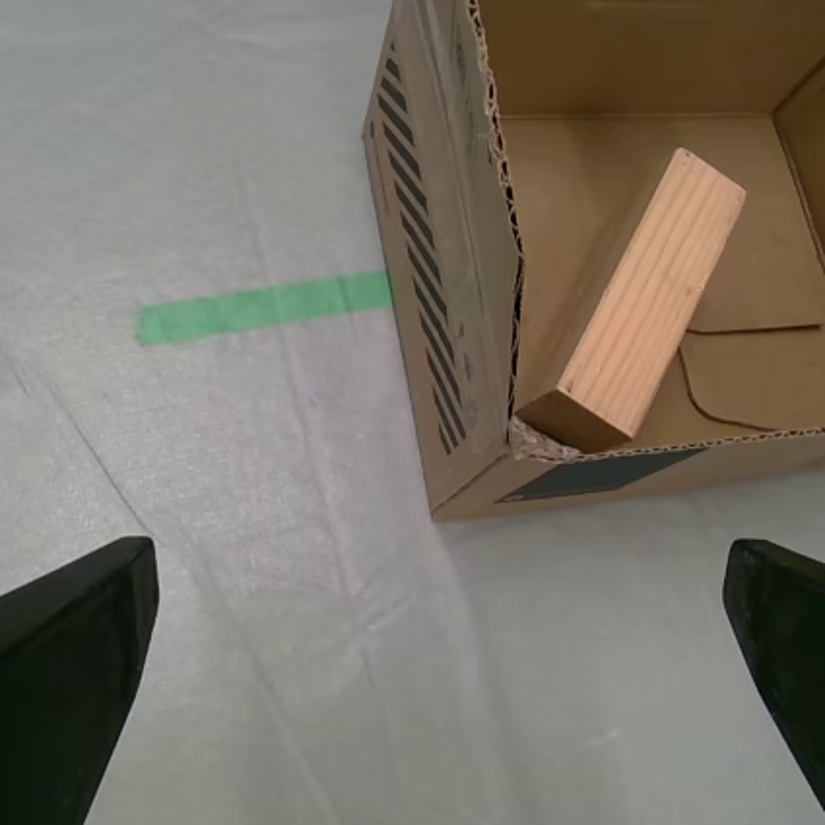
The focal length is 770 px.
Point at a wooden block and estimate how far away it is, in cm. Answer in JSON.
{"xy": [645, 292], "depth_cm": 29.3}
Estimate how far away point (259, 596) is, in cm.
30.3
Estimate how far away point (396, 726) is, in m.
0.30
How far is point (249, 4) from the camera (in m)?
0.39
